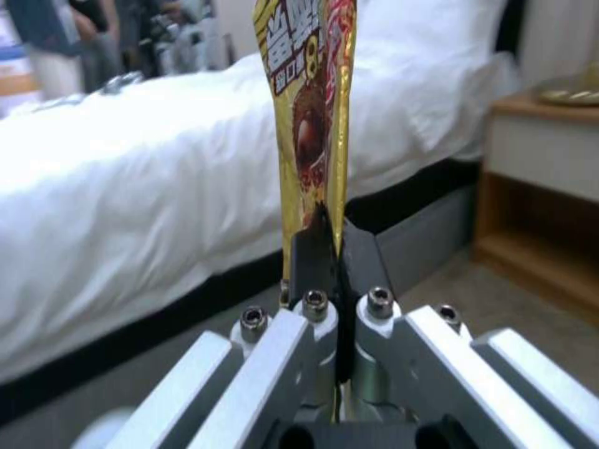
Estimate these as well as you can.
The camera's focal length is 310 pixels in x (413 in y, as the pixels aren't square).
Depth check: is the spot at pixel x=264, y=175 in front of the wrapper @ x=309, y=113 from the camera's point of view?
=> No.
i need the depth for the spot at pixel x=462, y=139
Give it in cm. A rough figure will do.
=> The camera is 95 cm from the spot at pixel x=462, y=139.
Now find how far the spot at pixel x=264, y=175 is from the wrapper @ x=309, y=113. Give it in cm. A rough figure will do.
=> I'd say 54 cm.
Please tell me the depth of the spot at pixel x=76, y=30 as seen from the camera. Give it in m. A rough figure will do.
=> The camera is 1.50 m from the spot at pixel x=76, y=30.
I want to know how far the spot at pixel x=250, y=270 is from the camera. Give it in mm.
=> Its depth is about 797 mm.
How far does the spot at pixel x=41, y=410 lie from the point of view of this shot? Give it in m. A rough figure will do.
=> It's 0.63 m away.
